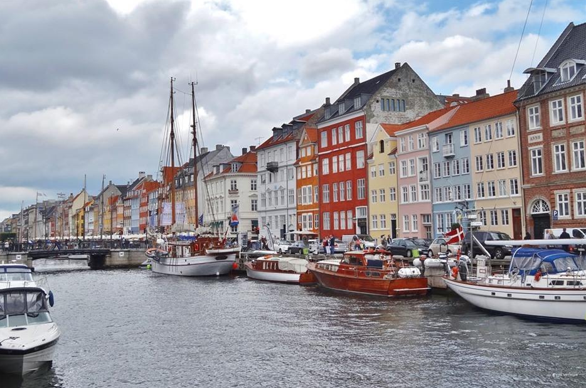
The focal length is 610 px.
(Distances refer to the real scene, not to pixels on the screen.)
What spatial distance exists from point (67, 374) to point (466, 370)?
42.9 feet

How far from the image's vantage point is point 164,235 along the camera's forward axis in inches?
2846

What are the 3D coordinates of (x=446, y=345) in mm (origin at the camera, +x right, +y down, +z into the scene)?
(5613, 5545, 22147)

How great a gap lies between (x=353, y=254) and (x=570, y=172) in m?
19.6

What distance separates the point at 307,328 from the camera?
88.3ft

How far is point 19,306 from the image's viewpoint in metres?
20.7

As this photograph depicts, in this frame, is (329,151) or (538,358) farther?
(329,151)

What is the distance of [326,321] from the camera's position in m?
28.6

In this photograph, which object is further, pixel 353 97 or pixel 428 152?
pixel 353 97

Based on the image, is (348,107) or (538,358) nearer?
(538,358)

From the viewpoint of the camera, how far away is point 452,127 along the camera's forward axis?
189 feet

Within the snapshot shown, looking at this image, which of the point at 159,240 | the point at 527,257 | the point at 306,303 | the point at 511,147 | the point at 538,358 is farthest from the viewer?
the point at 159,240

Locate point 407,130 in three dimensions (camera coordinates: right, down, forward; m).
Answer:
(11.91, -6.56, 62.95)

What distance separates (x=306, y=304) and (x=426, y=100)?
4606 cm

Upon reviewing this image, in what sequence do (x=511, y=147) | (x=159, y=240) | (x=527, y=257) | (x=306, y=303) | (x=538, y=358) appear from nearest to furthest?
(x=538, y=358)
(x=527, y=257)
(x=306, y=303)
(x=511, y=147)
(x=159, y=240)

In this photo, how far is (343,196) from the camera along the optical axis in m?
73.5

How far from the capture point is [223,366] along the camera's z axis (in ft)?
67.6

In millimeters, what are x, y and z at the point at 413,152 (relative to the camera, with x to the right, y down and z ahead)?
(12422, -4249, 62576)

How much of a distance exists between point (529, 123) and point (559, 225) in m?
9.00

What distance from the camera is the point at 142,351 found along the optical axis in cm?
2365

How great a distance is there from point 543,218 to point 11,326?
134 ft

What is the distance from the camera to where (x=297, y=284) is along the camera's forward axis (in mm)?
46469

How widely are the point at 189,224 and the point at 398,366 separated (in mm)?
52895
